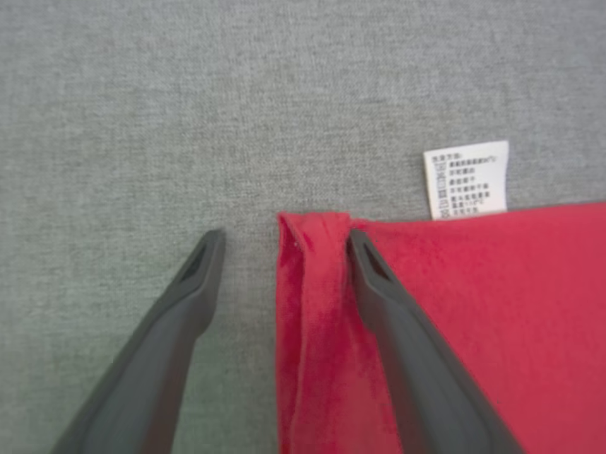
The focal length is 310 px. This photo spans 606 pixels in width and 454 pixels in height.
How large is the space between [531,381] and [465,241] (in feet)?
0.158

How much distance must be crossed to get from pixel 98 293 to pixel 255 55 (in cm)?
9.2

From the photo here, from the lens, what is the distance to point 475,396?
0.057m

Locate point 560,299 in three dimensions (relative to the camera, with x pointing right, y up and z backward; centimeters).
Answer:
(8.5, -2.4, -10.1)

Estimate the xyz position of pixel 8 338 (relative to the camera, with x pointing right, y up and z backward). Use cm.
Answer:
(-9.2, -3.5, -9.0)

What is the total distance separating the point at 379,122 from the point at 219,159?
5.4 centimetres

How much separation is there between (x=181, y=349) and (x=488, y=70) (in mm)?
130

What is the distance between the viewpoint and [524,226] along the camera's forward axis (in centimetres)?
10.2

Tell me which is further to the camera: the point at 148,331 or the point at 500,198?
the point at 500,198

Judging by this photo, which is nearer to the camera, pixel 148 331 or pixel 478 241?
pixel 148 331

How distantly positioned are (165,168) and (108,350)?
0.193 feet

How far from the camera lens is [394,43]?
105 mm

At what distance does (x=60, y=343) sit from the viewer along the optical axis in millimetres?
91

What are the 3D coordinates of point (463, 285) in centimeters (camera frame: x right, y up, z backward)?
(5.1, -1.9, -9.9)

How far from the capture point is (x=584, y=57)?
0.358 ft

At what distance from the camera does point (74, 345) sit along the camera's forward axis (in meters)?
0.091

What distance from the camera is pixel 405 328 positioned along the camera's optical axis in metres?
0.069

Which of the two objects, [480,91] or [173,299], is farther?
[480,91]

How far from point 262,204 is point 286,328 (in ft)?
0.127

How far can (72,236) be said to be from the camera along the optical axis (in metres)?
0.093

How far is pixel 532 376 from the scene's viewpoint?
0.319 feet
